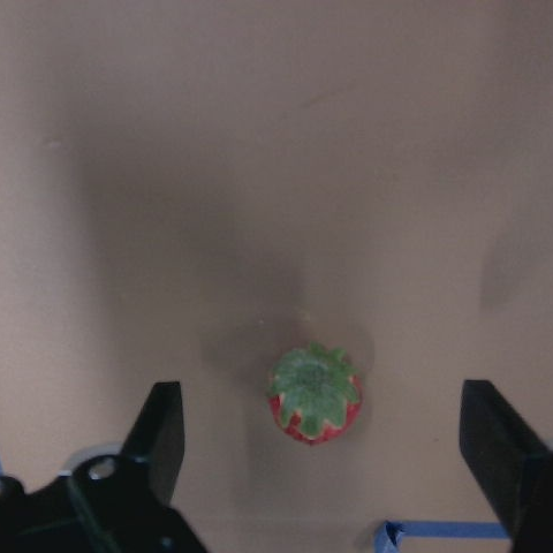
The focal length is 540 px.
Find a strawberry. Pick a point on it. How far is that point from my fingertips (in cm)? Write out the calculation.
Where the fingertips would meet: pixel (321, 405), depth ≈ 15.9 cm
Strawberry: pixel (315, 392), depth ≈ 17.0 cm
Forward = object depth - fingertip depth = 17.0 - 15.9 = 1.1 cm
Right of the fingertips ≈ -0.1 cm
Down from the fingertips ≈ -0.2 cm
Distance = √(forward² + right² + down²) = √(1.1² + (-0.1)² + (-0.2)²) = 1.1 cm
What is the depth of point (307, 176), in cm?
16.2
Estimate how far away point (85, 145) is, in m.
0.161
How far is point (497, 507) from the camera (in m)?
0.124
